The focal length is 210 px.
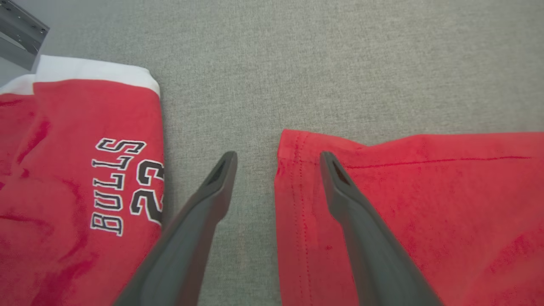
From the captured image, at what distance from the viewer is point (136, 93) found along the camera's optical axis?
0.143 m

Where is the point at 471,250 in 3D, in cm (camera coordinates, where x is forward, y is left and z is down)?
(11.0, -11.2, 5.9)

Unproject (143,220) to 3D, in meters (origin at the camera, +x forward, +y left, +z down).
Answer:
(0.115, 0.072, 0.042)

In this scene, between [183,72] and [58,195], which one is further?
[183,72]

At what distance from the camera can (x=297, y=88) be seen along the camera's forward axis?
0.149m

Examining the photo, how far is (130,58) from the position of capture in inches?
6.98

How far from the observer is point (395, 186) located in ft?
0.403

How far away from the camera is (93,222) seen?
0.396ft

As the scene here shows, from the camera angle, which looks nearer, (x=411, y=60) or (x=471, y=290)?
(x=471, y=290)

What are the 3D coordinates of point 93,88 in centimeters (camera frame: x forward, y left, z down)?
(13.7, 12.1, -3.9)

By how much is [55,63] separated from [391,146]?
242mm

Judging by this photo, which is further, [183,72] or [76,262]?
[183,72]

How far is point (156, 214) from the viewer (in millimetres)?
117

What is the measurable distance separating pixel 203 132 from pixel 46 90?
118mm

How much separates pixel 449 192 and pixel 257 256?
0.120 metres

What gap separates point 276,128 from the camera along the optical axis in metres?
0.143

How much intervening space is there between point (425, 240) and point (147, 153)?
0.174 m

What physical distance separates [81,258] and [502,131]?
10.49 inches

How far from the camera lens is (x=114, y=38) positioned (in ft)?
0.623

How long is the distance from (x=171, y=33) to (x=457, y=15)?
234 mm

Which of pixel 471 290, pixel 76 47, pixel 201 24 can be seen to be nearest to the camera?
pixel 471 290

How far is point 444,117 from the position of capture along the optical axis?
5.28 inches

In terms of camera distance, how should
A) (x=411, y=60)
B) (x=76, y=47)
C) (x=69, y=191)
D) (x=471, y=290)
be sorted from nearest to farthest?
(x=471, y=290) < (x=69, y=191) < (x=411, y=60) < (x=76, y=47)
